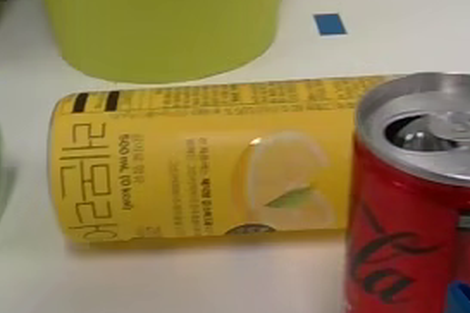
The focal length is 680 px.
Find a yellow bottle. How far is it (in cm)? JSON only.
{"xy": [259, 155], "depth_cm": 25.8}
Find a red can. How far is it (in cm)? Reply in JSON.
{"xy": [432, 183], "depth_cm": 15.5}
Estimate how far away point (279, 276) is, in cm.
27.4
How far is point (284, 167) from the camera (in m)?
0.26
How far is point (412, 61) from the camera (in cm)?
42.7
